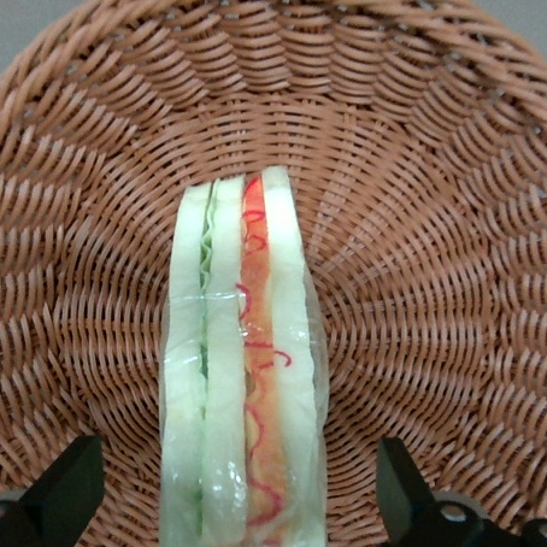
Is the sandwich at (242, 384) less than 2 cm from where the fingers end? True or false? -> False.
